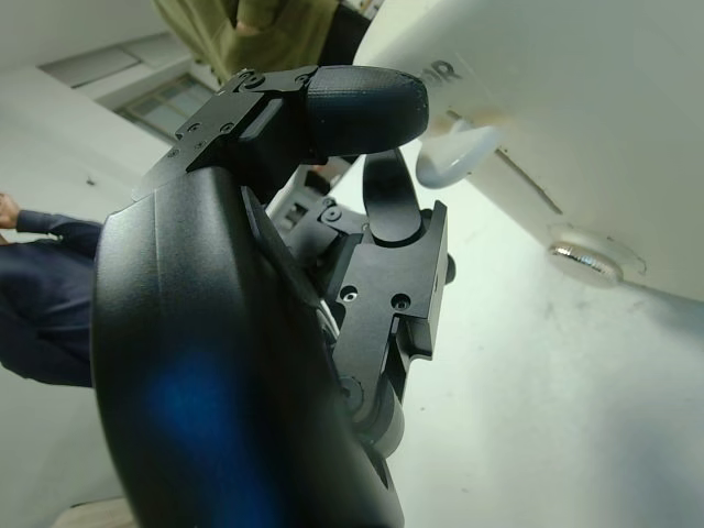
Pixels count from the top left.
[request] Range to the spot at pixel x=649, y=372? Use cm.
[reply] The camera is 13.8 cm from the spot at pixel x=649, y=372.
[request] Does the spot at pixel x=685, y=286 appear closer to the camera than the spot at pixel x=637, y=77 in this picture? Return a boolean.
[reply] False
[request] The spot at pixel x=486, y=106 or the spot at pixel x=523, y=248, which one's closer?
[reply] Looks like the spot at pixel x=486, y=106.
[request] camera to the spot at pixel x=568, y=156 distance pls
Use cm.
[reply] The depth is 9.8 cm.
